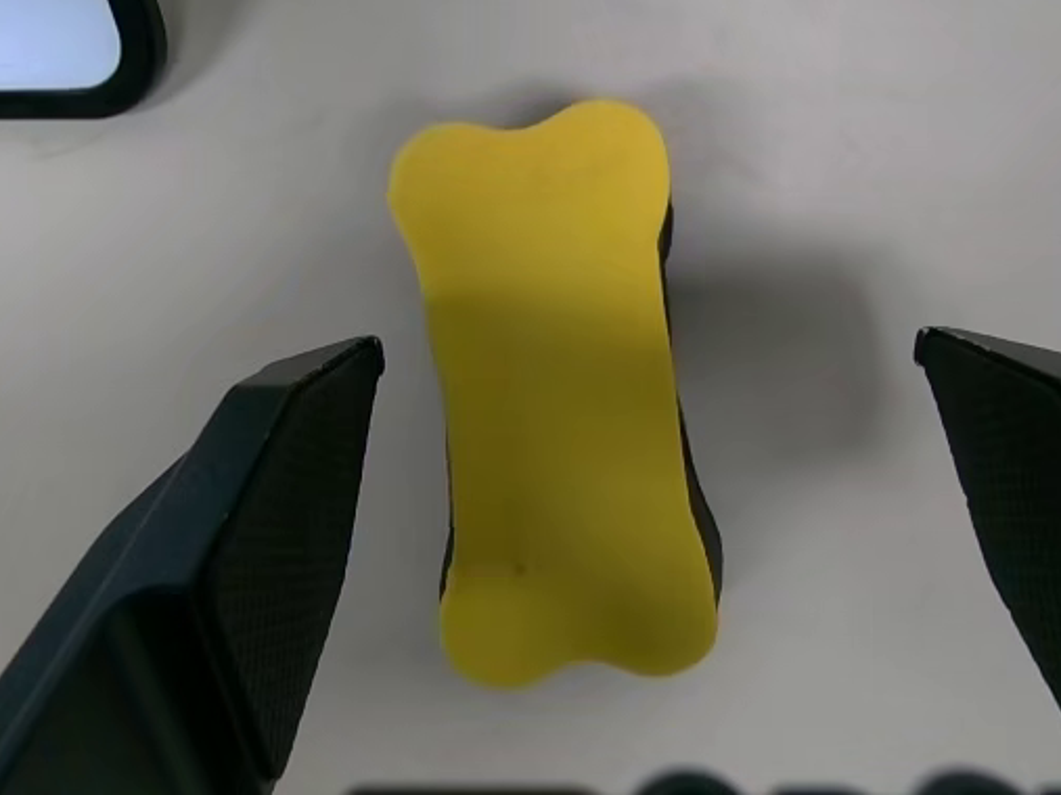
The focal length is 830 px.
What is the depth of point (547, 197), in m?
0.103
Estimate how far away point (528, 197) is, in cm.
10.3
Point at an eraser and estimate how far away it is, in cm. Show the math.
Location: (549, 385)
Opposite edges: (525, 129), (589, 663)
Span in the image = sqrt((589 - 525)^2 + (663 - 129)^2) = 538 px
Actual span ≈ 6.6 cm
Depth = focal length * actual span / span in the image = 830 * 6.6 / 538 = 10.2 cm
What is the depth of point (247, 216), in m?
0.129
